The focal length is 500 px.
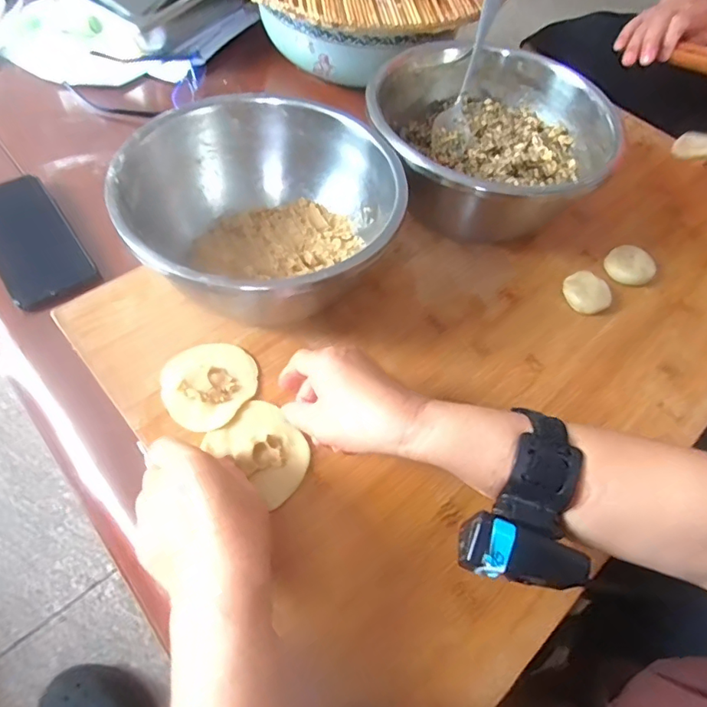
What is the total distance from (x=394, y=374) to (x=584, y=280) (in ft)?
0.693

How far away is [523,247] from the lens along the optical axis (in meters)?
0.527

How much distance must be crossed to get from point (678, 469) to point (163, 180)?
1.383 feet

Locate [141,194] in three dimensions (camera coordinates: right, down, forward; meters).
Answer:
(-0.174, -0.131, 0.407)

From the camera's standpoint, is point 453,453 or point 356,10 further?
point 356,10

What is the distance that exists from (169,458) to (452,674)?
8.88 inches

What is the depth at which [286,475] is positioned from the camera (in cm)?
37.4

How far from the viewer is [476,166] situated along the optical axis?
52.8 centimetres

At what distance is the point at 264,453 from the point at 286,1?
0.484m

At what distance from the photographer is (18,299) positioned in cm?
44.9

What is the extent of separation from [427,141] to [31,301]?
43.7 centimetres

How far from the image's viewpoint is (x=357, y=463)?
1.236 ft

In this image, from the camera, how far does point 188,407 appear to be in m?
0.390

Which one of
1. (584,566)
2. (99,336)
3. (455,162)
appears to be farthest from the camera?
(455,162)

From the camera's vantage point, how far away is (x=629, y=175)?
0.606 meters

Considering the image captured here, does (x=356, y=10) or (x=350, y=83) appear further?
(x=350, y=83)

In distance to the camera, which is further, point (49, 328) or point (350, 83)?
point (350, 83)

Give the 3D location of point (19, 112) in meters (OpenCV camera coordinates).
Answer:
(-0.404, -0.291, 0.599)

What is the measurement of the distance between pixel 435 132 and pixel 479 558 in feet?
1.479

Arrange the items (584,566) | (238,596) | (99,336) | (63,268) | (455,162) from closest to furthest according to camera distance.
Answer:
(238,596), (584,566), (99,336), (63,268), (455,162)

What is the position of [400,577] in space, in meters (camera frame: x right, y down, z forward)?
(0.032, 0.154, 0.343)

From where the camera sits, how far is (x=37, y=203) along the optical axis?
0.501 metres

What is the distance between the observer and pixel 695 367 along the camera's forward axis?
458 millimetres
